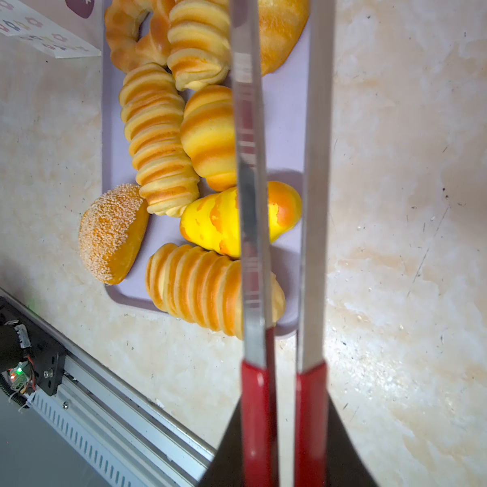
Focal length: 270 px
In OpenGL-style texture coordinates with v = 0 at the bottom of the image, which has the greater v, the short ridged loaf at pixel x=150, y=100 or the yellow bun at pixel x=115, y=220?
A) the short ridged loaf B) the yellow bun
A)
Would swinging the camera left bring the yellow bun closer to the middle of the image?
A) no B) yes
B)
